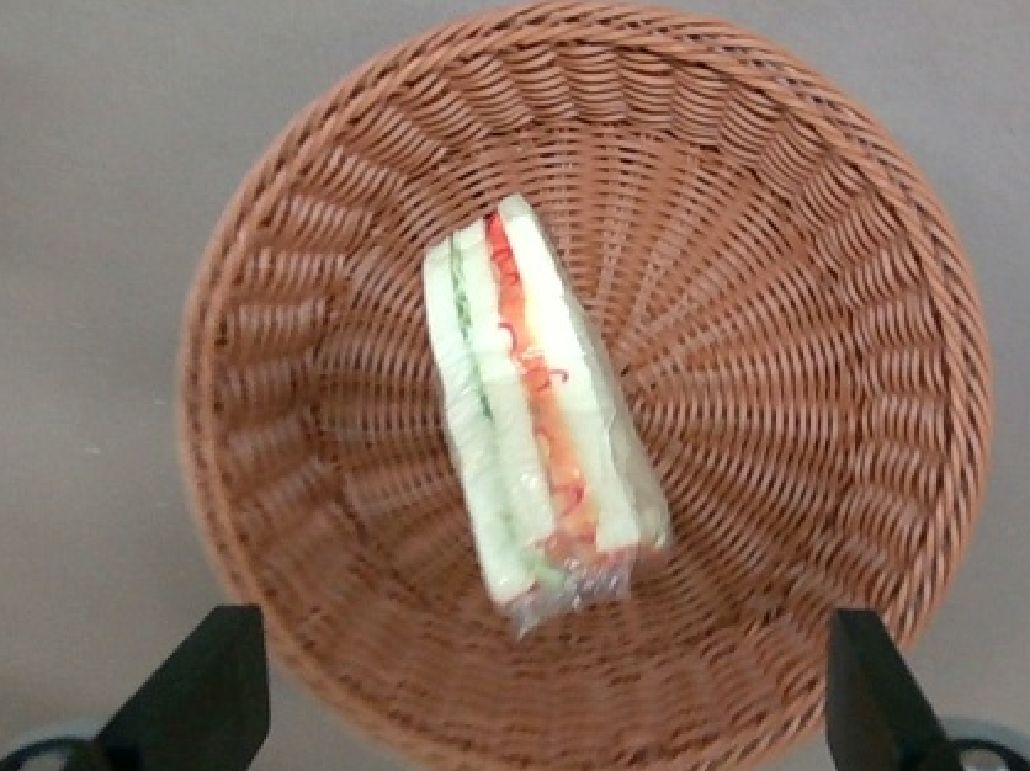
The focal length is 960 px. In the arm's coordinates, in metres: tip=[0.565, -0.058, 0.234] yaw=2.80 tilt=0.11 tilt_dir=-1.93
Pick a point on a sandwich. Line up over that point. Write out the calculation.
Sandwich: at (540, 429)
Where the gripper would land: (581, 476)
Offset right in the image ≈ -0.013 m
Offset up in the image ≈ 0.012 m
Image right, in the arm's axes = (cos(yaw), sin(yaw)) = (cos(2.80), sin(2.80)) = (-0.942, 0.335)
Image up, in the arm's axes = (-sin(yaw), cos(yaw)) = (-0.335, -0.942)
Move = offset right × image right + offset up × image up = -0.013 × (-0.942, 0.335) + 0.012 × (-0.335, -0.942) = (0.008, -0.016) m
New position = tip + move = (0.565, -0.058) + (0.008, -0.016) = (0.573, -0.074) m
Distance to move = √(0.008² + (-0.016)²) = 0.018 m
Already lined up (within 0.02 m)? 0.018 < 0.02, so yes
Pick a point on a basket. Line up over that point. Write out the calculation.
Basket: at (866, 355)
Where the gripper would land: (581, 476)
Offset right in the image ≈ 0.109 m
Offset up in the image ≈ 0.024 m
Image right, in the arm's axes = (cos(yaw), sin(yaw)) = (cos(2.80), sin(2.80)) = (-0.942, 0.335)
Image up, in the arm's axes = (-sin(yaw), cos(yaw)) = (-0.335, -0.942)
Move = offset right × image right + offset up × image up = 0.109 × (-0.942, 0.335) + 0.024 × (-0.335, -0.942) = (-0.111, 0.014) m
New position = tip + move = (0.565, -0.058) + (-0.111, 0.014) = (0.454, -0.044) m
Distance to move = √((-0.111)² + 0.014²) = 0.112 m
Already lined up (within 0.02 m)? 0.112 ≥ 0.02, so no
